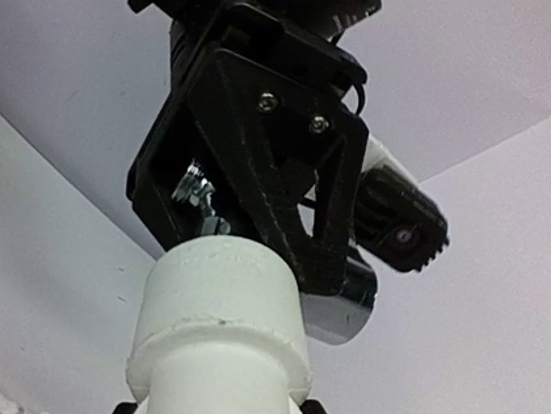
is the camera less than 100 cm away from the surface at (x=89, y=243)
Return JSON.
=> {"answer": true}
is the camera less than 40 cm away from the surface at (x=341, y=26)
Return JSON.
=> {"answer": true}
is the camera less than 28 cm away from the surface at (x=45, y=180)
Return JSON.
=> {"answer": false}
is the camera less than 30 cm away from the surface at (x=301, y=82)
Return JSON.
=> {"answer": true}
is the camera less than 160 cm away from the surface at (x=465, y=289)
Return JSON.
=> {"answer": true}
